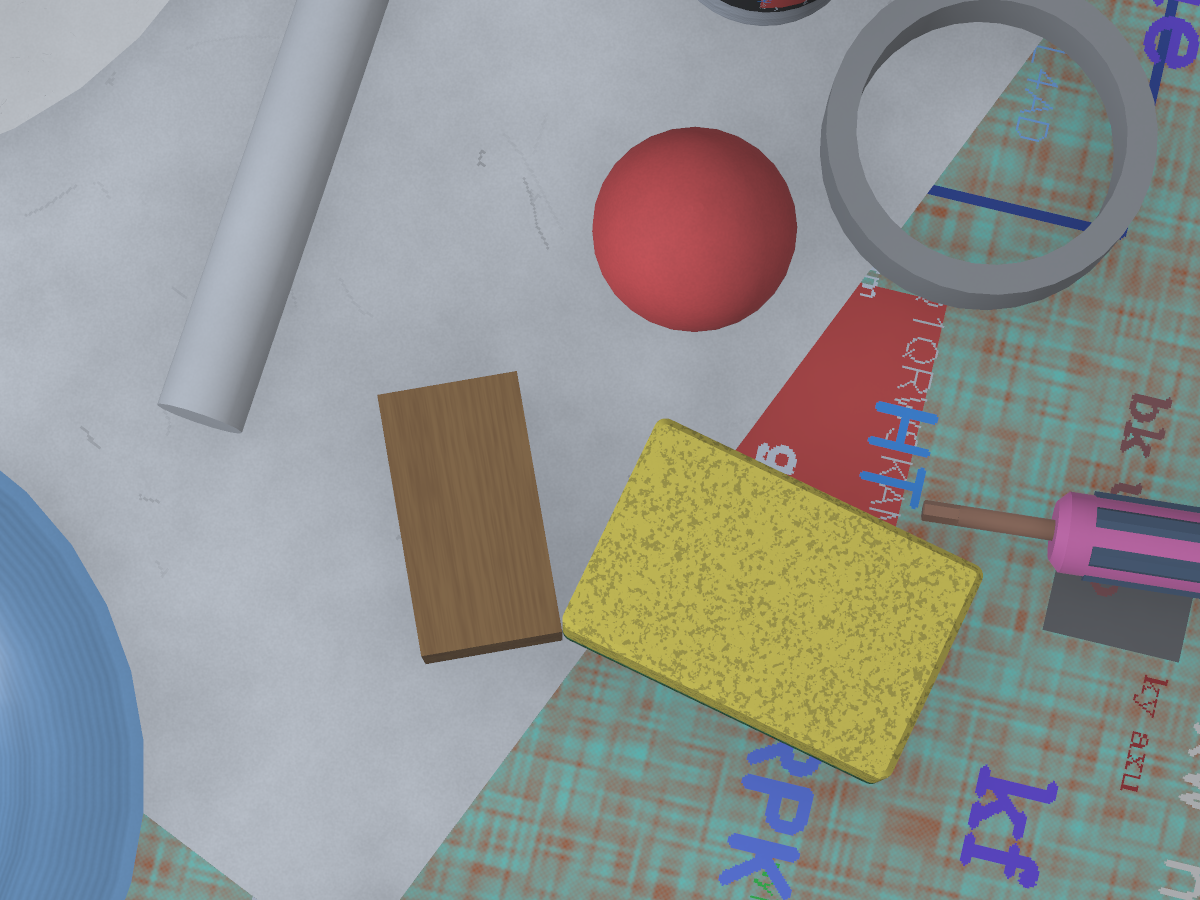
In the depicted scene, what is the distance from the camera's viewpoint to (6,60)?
0.955 metres

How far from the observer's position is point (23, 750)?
3.054ft

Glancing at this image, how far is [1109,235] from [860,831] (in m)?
0.180

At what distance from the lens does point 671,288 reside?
91.2 centimetres

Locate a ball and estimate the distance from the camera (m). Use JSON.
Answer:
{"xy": [694, 229], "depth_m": 0.905}

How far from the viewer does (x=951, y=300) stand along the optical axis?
37.47 inches

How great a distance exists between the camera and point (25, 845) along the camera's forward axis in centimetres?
92.6

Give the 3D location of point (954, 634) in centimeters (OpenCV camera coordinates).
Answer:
(9.6, 5.0, 91.1)

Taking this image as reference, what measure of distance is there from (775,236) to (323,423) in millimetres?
141

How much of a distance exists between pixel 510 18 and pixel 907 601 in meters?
0.207

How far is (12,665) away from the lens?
93.3cm

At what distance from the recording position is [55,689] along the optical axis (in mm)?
930

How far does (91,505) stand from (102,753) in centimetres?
7.2

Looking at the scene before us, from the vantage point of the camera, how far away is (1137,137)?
943 mm

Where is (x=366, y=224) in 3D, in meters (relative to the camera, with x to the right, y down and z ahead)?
(-0.067, -0.064, 0.961)
